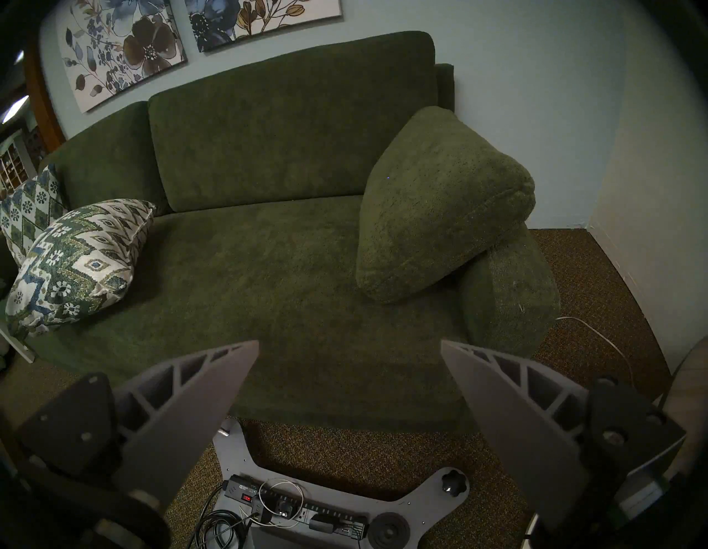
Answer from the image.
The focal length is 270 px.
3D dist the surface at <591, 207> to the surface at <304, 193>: 147.2cm.
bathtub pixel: No bathtub visible.
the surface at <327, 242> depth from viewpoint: 64.7cm.
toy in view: N.
